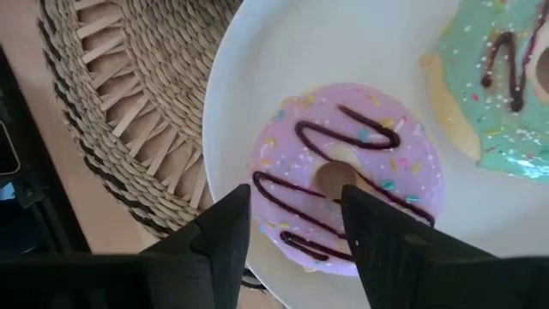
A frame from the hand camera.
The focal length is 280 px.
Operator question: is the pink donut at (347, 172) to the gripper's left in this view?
Nope
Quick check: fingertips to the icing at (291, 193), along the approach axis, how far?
Approx. 0.8 cm
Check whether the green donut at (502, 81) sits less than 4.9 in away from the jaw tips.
Yep
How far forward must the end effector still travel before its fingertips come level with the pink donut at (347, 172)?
Approx. 0.7 cm
